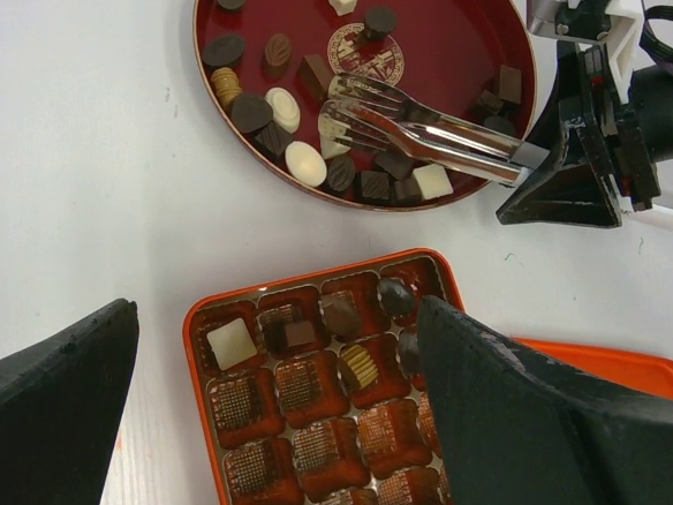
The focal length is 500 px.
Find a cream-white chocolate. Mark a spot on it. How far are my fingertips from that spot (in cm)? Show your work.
Where the fingertips would meet: at (275, 307), depth ≈ 14.9 cm
Cream-white chocolate: at (279, 98), depth ≈ 39.7 cm
Ahead = object depth − fingertip depth = 39.7 − 14.9 = 24.8 cm
Right of the fingertips ≈ 0.0 cm
Down from the fingertips ≈ -13.5 cm
Straight-line distance = √(ahead² + right² + down²) = √(24.8² + 0.0² + (-13.5)²) = 28.2 cm
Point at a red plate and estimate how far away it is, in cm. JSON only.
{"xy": [459, 36], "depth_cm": 46.6}
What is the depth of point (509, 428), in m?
0.088
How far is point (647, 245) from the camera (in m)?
0.446
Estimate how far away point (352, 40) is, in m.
0.441
